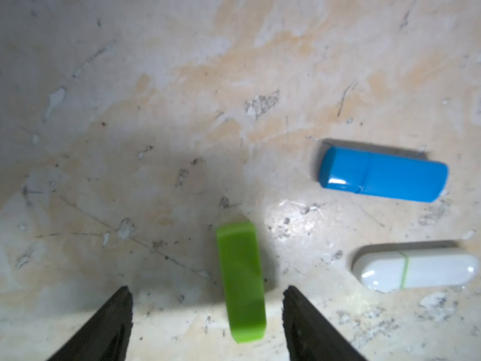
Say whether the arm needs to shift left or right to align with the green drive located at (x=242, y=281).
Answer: right
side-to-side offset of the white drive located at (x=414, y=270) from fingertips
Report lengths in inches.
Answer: right: 3.7 inches
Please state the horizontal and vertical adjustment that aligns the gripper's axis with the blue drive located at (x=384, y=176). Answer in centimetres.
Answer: right: 6.9 centimetres, then up: 5.2 centimetres
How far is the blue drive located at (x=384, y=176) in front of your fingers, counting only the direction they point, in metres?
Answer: 0.012 metres
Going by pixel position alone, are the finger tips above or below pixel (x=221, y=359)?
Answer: above
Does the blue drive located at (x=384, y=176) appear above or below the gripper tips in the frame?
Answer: above
